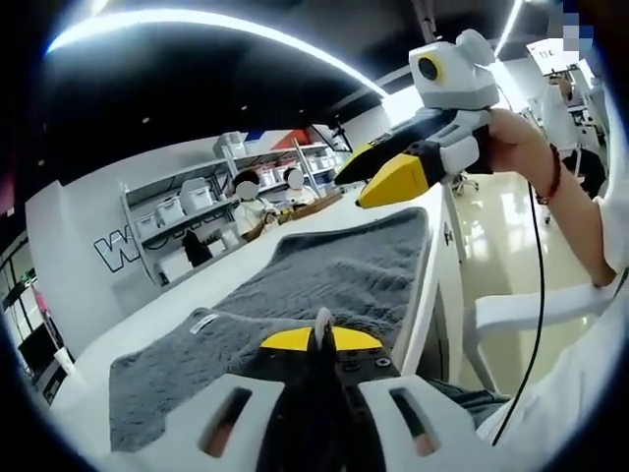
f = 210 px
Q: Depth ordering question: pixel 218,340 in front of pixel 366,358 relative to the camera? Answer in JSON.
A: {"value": false}
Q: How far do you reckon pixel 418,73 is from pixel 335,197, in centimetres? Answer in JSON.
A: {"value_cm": 134.9}
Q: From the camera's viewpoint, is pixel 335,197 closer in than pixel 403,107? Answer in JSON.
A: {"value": true}
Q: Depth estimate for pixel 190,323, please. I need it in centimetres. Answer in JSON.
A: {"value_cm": 26.3}
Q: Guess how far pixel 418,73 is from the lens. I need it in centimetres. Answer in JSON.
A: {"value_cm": 12.9}
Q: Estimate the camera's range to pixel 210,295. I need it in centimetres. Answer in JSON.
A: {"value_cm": 41.9}
